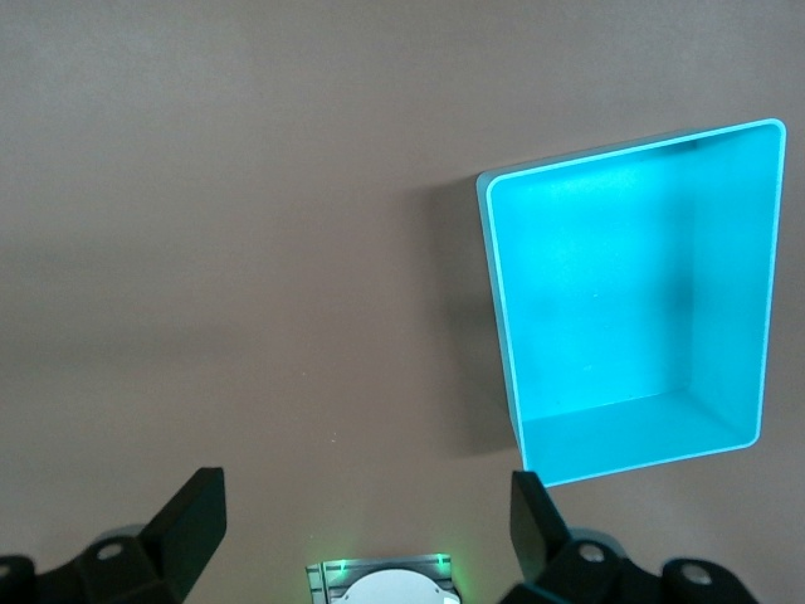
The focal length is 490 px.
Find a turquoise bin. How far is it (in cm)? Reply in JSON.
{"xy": [630, 252], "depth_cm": 51.9}
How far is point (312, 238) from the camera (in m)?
0.494
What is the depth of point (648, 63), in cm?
45.3
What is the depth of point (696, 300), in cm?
54.4
